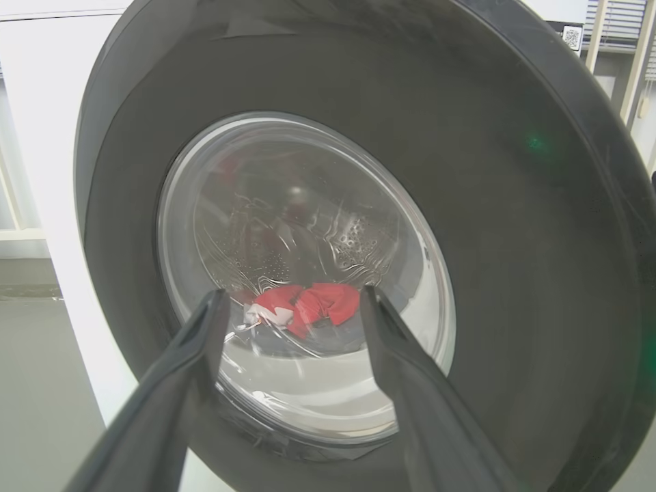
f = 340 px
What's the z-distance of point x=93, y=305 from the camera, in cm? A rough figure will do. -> around 39 cm
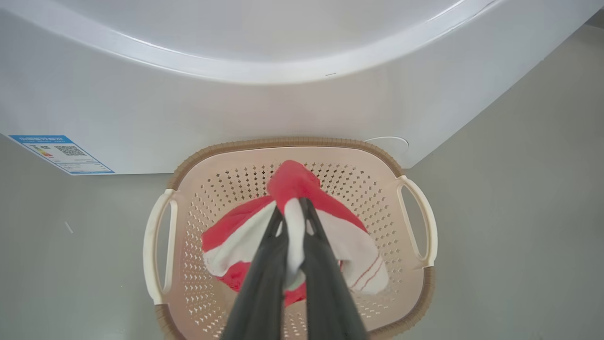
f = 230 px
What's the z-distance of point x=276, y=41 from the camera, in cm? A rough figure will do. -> around 22 cm
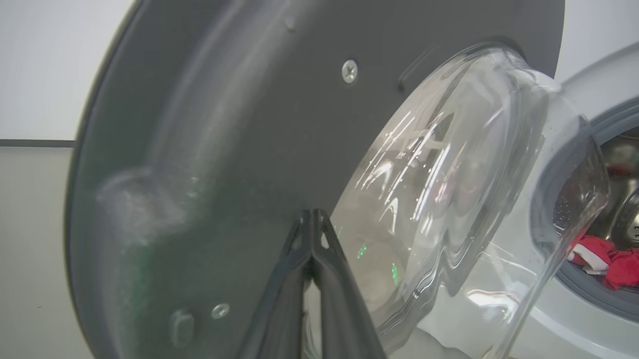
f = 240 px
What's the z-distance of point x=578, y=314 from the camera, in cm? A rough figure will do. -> around 38 cm
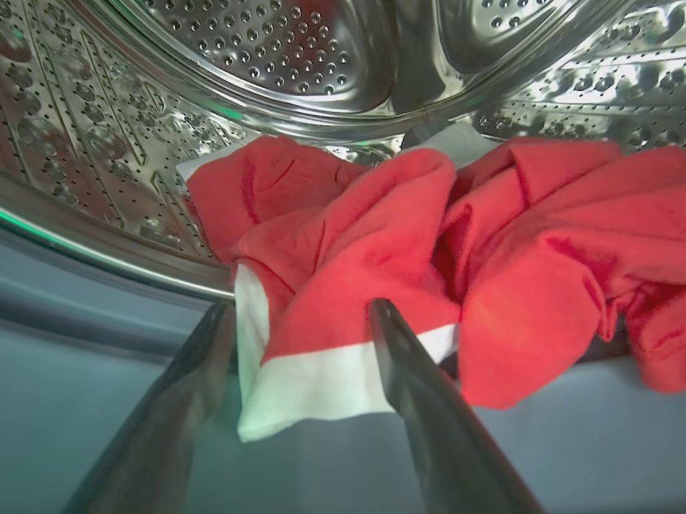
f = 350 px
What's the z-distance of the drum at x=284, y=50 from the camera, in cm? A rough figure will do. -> around 34 cm
